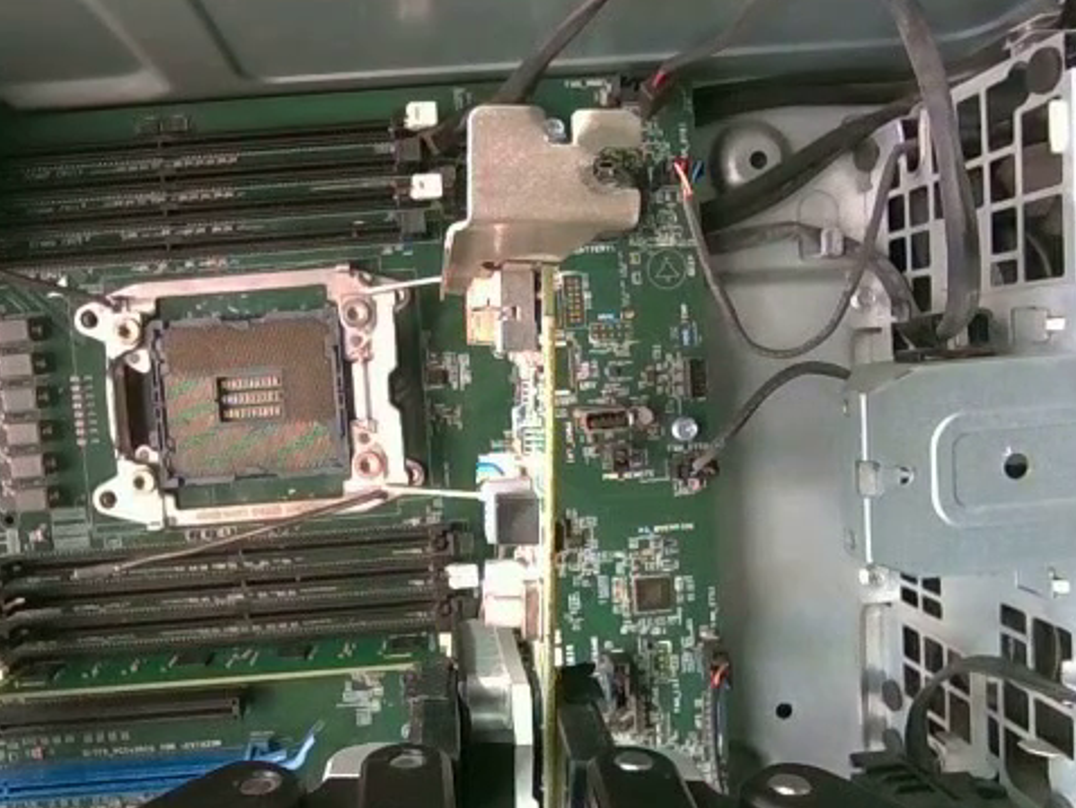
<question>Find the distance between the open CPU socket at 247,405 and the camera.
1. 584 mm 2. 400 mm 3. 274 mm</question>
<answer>3.</answer>
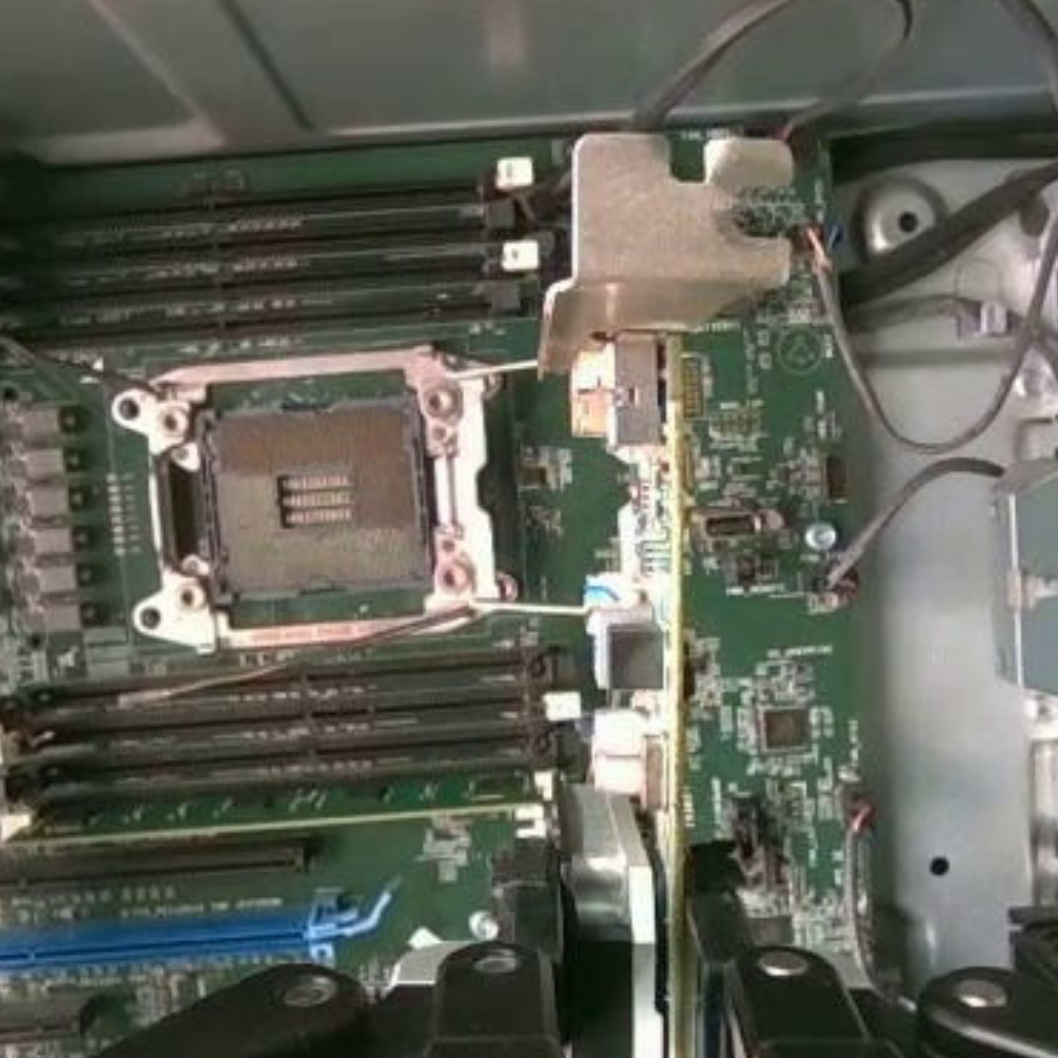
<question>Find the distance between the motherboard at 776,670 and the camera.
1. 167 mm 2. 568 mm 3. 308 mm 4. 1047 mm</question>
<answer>3.</answer>
